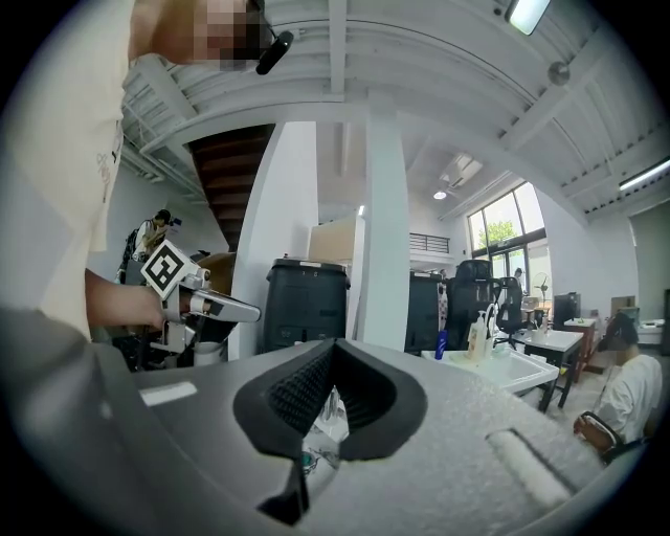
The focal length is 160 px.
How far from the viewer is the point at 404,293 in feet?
2.331

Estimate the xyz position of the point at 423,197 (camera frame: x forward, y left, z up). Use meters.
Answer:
(6.053, -3.784, 2.820)

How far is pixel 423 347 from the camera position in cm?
95.9

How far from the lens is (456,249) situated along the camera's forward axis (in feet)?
18.331

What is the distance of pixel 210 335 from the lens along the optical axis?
0.720ft

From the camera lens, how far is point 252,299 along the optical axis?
107.3 cm

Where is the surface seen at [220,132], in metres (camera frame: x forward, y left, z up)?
(1.191, 1.250, 1.413)

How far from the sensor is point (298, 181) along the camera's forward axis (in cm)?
189.4

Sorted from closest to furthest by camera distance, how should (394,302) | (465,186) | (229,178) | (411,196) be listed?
(394,302)
(229,178)
(465,186)
(411,196)

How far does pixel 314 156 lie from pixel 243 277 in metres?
2.622

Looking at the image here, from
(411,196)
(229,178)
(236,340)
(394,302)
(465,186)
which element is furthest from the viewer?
(411,196)

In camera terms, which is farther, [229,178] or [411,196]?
[411,196]

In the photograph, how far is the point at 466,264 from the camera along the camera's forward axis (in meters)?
1.044

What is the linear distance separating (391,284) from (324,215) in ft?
20.985

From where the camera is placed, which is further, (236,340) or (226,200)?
(226,200)

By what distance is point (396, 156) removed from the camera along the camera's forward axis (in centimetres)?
83.6

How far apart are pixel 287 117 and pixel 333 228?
1570 mm

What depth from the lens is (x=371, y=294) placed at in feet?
2.341

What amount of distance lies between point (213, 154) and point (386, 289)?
2551mm

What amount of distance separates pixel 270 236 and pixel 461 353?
1.655m

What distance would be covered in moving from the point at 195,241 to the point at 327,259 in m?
3.106

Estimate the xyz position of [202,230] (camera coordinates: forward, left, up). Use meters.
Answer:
(3.002, 3.083, 0.737)

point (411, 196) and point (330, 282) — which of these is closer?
point (330, 282)
